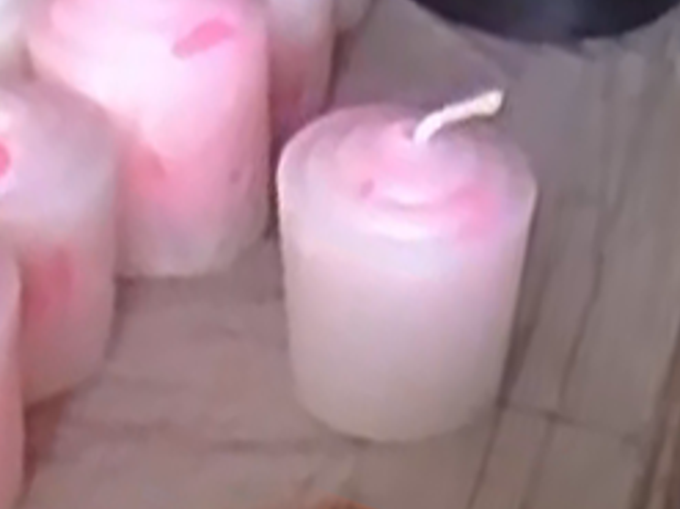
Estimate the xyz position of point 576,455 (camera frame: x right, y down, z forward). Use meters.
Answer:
(0.036, 0.031, 0.330)

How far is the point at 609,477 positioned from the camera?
0.325 metres

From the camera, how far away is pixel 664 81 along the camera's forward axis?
1.356 ft

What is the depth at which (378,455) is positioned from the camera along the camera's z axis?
0.331 m

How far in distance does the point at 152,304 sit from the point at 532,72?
100 mm

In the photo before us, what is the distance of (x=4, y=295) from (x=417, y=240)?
2.28 inches

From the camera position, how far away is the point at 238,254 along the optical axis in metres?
0.361

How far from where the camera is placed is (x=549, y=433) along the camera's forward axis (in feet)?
1.096

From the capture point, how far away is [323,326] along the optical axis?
0.320m

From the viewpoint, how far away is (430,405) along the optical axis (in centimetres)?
32.3

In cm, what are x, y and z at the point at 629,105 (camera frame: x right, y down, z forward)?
(5.4, -2.8, 40.7)

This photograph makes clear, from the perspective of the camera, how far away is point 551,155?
1.287ft

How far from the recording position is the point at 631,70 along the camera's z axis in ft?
1.368

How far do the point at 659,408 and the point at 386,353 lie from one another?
0.160 feet

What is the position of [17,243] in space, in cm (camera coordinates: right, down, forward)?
(-4.6, -0.2, 31.5)
